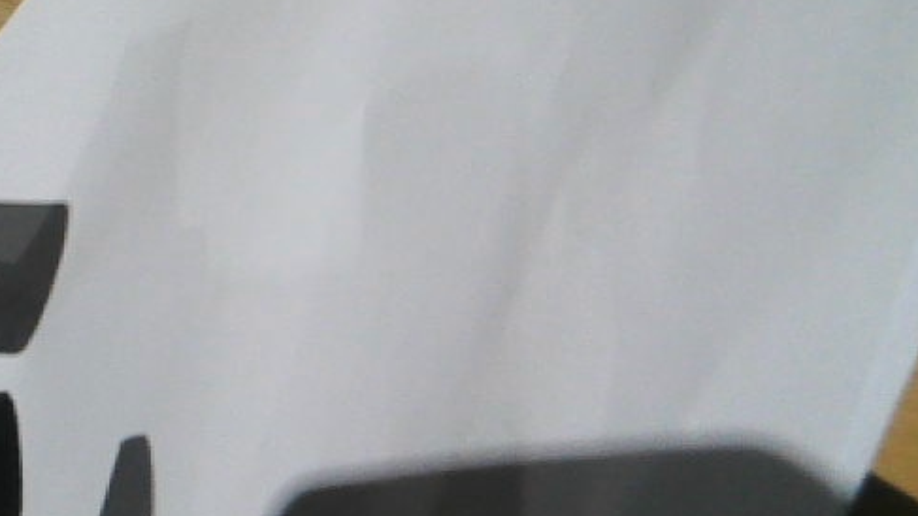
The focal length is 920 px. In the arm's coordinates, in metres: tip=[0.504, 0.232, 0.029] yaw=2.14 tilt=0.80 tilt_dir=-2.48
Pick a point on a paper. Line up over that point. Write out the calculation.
Paper: pixel (470, 145)
Where the gripper would land: (363, 480)
Gap right in the image: about 0.019 m
Gap up in the image: about 0.060 m
Image right, in the arm's axes = (cos(yaw), sin(yaw)) = (cos(2.14), sin(2.14)) = (-0.539, 0.842)
Image up, in the arm's axes = (-sin(yaw), cos(yaw)) = (-0.842, -0.539)
Move = gap right * image right + gap up * image up = 0.019 * (-0.539, 0.842) + 0.060 * (-0.842, -0.539) = (-0.061, -0.016) m
Goal = tip + move = (0.504, 0.232) + (-0.061, -0.016) = (0.443, 0.216) m
Distance to move = sqrt((-0.061)^2 + (-0.016)^2) = 0.063 m
Lined up before the move (within 0.02 m)? 0.063 >= 0.02, so no
